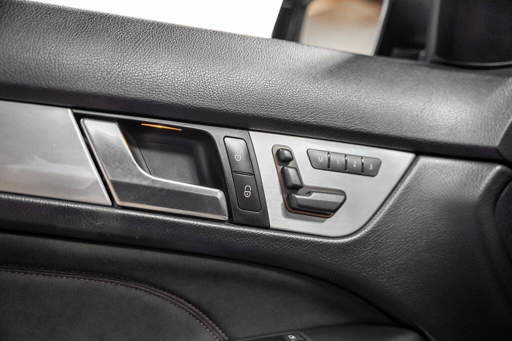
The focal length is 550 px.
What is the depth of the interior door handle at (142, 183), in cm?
47.1
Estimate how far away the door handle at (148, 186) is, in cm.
47.1
